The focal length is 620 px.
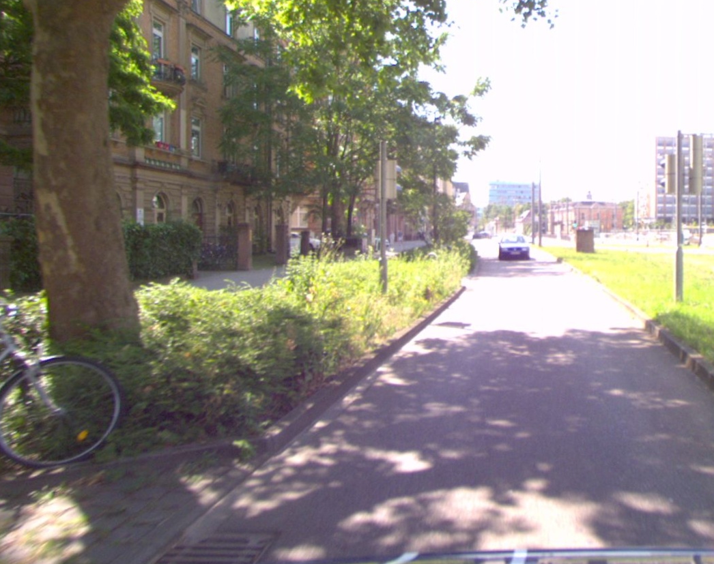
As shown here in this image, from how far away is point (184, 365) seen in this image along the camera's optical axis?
5.63m

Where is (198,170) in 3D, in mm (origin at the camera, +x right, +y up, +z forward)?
(-7367, 5657, 34101)

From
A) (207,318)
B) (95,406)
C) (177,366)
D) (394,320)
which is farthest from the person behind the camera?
(394,320)

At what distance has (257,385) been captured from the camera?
5.40 metres

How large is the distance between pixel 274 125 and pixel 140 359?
35.0 meters

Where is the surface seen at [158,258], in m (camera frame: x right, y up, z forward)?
(-4.93, 0.70, 18.57)

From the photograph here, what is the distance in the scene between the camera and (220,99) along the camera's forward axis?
35.9m

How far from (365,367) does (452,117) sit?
31938 millimetres

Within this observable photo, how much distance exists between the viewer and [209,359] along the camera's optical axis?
5734mm

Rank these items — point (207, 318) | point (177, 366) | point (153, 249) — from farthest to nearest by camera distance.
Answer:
point (153, 249) → point (207, 318) → point (177, 366)

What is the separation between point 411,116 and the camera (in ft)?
119

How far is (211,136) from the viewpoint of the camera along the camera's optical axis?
116ft

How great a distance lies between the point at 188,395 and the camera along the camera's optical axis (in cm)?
498

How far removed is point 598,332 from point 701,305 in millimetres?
3323

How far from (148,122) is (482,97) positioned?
25.7m

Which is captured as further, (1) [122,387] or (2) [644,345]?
(2) [644,345]

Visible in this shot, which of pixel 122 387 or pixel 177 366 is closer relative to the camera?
pixel 122 387

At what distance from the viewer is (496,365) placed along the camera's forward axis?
24.9ft

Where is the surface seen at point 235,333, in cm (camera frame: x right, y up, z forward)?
(-102, -47, 635)

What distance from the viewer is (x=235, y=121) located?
1335 inches

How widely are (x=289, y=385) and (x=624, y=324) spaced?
6627 mm

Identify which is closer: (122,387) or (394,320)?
(122,387)

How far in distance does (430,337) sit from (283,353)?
15.2 feet
